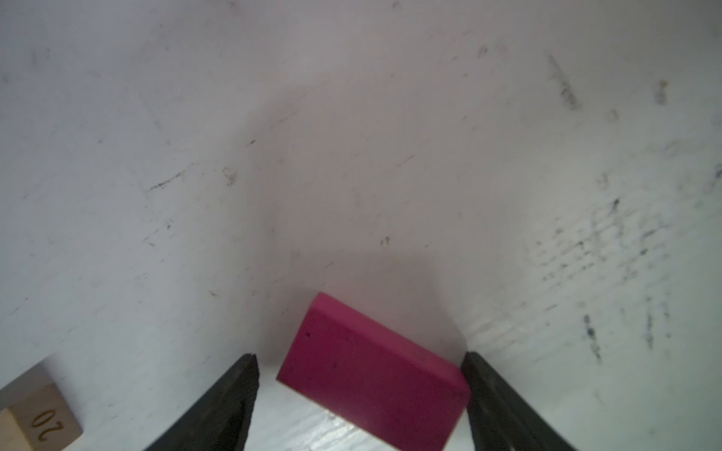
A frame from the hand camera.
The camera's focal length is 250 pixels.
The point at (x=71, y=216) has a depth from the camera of 103 mm.
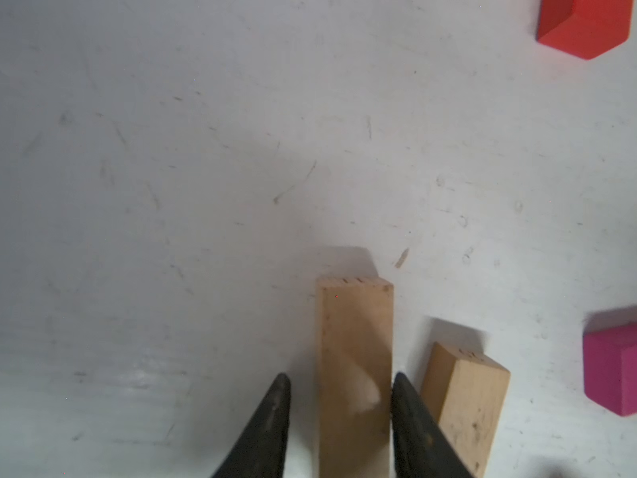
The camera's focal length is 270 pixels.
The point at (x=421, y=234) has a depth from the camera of 102 mm.
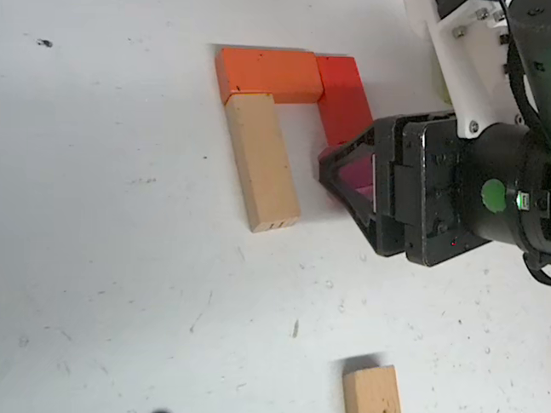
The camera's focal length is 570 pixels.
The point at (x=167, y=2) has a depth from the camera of 378 mm.
